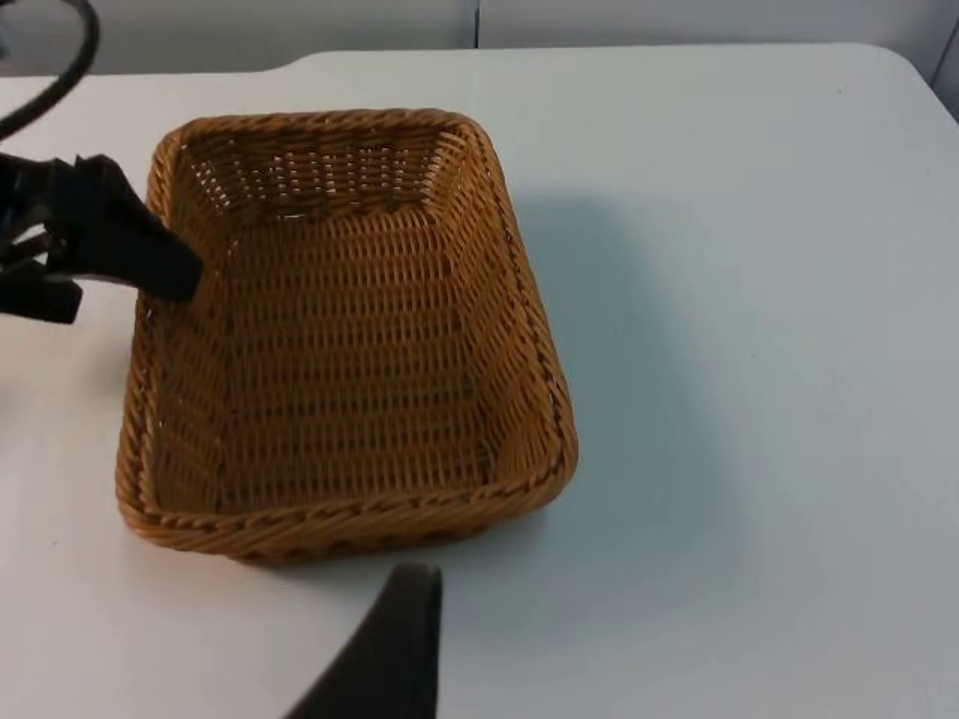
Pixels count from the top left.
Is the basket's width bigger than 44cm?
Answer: no
